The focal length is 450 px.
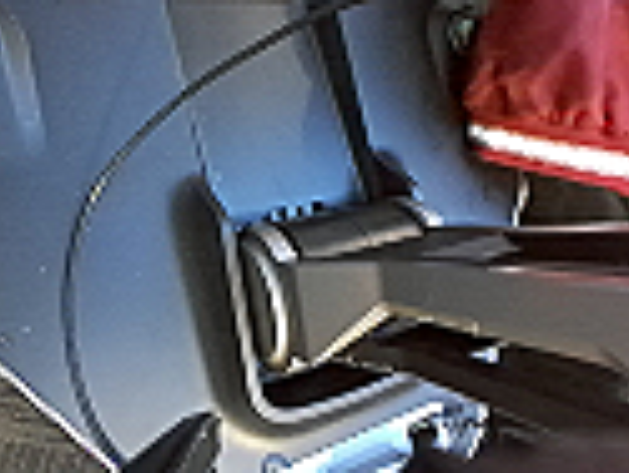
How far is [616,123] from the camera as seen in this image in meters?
0.451

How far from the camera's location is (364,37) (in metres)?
0.457

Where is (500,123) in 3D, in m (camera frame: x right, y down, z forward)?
(0.194, -0.118, 0.497)

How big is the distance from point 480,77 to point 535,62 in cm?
5.9

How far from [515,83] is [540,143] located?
7.0 cm

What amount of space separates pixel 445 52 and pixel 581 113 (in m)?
0.148

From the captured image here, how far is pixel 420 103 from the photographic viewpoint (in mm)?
495

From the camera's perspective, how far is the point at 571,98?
0.444m

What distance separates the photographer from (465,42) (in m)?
0.507

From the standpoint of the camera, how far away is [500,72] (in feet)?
1.522

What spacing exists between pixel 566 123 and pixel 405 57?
0.551 ft

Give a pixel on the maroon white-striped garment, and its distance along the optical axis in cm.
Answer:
(596,77), 43.4 cm

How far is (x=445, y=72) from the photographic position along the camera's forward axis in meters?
0.511

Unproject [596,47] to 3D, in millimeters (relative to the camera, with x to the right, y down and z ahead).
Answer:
(244, -164, 421)

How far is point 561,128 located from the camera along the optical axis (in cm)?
46.5
